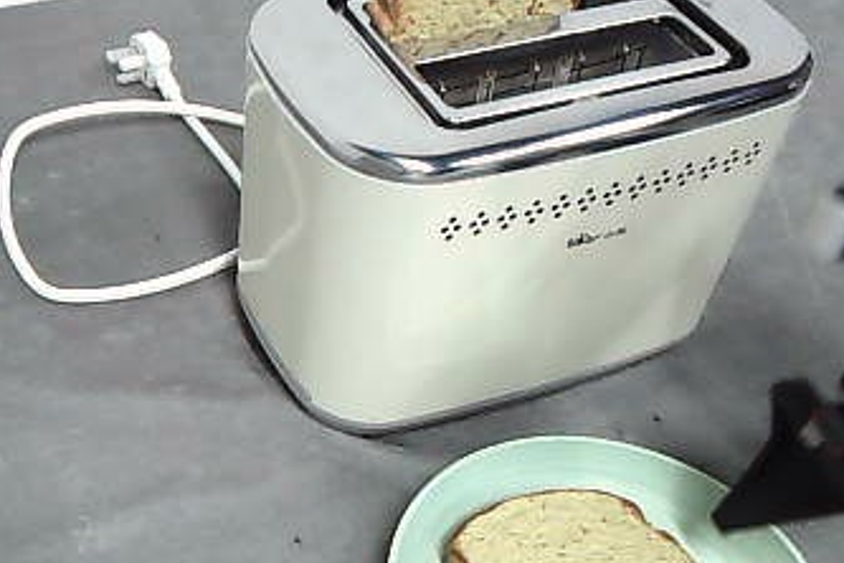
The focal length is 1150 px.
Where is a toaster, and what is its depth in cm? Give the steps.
Position in the image: (480, 226)
Edges: (242, 221), (781, 137)
Size in the image = √((781 − 242)² + (221 − 137)²) = 546 px
Actual size ≈ 25.6 cm
Depth = focal length × actual size / size in the image = 1150 × 25.6 / 546 = 53.9 cm
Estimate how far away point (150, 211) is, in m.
0.72
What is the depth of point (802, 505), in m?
0.50
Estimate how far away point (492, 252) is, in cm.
51.0
